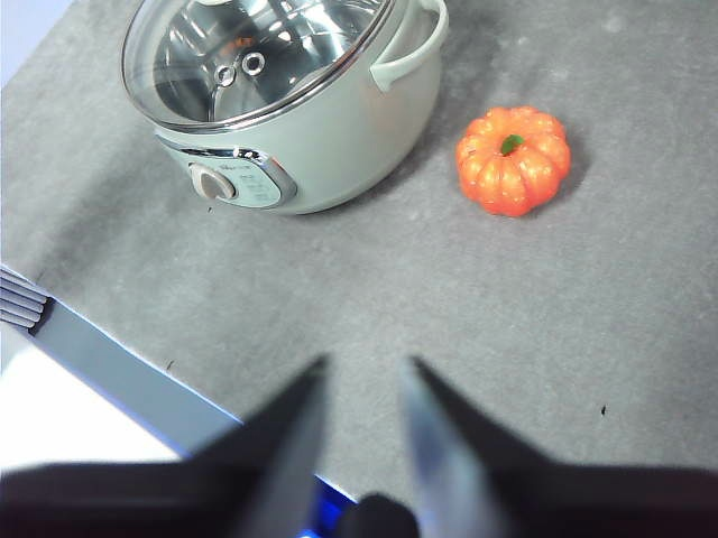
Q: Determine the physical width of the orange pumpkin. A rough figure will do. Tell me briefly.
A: I'd put it at 8 centimeters.
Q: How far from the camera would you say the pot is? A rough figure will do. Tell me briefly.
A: That's 33 centimeters.
